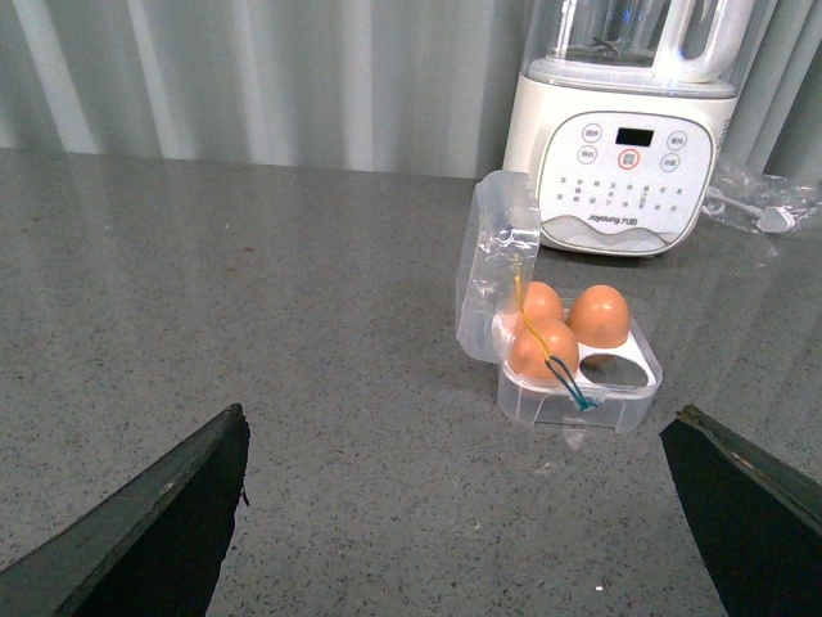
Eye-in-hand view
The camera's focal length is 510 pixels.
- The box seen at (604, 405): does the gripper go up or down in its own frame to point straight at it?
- Down
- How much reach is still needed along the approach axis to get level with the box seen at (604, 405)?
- About 6.5 inches
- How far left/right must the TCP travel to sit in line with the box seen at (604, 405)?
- 4.3 inches right
